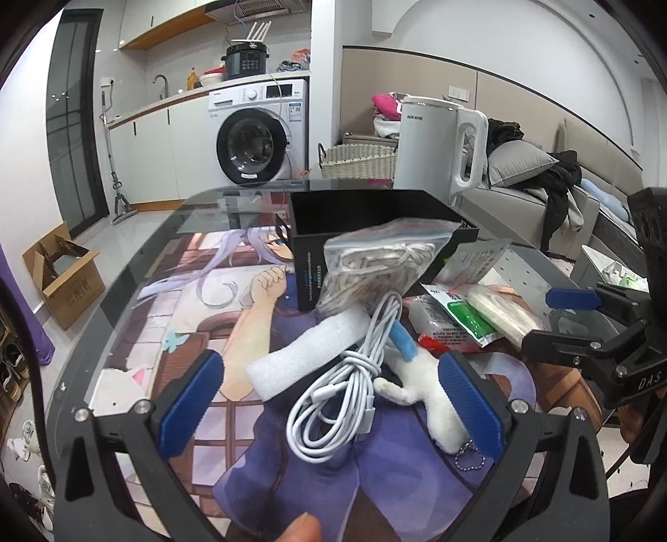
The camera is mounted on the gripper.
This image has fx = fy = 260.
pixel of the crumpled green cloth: Crumpled green cloth not visible.
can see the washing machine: Yes.
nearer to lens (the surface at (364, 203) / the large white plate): No large white plate in view.
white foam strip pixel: (300, 355)
